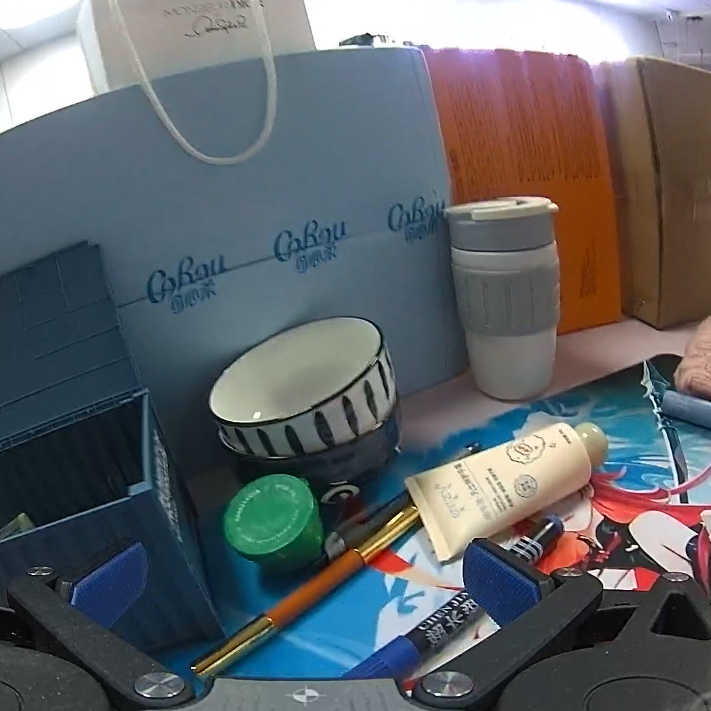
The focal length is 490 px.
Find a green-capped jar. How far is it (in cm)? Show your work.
Location: (273, 520)
Opposite edges: (261, 477), (283, 573)
Size in the image = √((283 − 261)² + (573 − 477)²) = 98 px
True size ≈ 5.1 cm
Distance = focal length × true size ÷ size in the image = 490 × 5.1 ÷ 98 = 25.5 cm
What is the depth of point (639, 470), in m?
0.248
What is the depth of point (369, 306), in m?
0.346
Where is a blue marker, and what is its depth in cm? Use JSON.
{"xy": [405, 646], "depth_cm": 18.1}
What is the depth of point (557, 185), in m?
0.370
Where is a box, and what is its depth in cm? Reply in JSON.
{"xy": [163, 513], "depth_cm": 18.4}
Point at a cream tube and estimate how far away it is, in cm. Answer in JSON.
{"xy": [504, 482], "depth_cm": 23.9}
